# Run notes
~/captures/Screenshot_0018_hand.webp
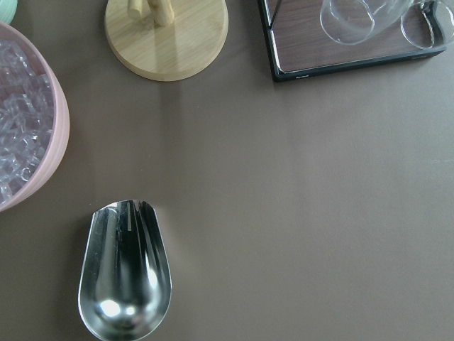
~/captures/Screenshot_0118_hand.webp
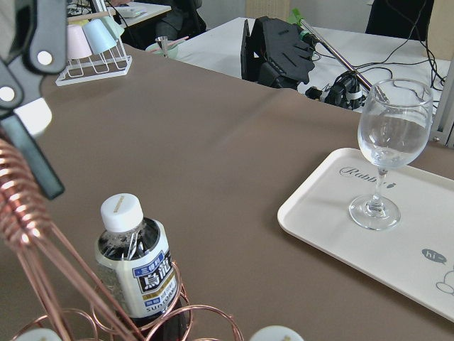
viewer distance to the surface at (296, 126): 68.6 centimetres
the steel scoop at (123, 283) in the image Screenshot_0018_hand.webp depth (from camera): 35.6 centimetres
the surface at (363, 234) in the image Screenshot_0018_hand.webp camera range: 39.4 centimetres
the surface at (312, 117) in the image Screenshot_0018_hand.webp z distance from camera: 40.8 centimetres
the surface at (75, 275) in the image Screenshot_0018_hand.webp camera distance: 38.3 centimetres
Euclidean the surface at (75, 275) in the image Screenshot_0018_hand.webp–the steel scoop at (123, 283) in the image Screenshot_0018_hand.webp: 7.1 centimetres
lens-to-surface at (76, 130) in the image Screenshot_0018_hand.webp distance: 40.0 centimetres
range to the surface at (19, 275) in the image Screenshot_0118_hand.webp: 48.8 centimetres
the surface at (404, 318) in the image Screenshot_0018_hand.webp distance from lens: 38.6 centimetres
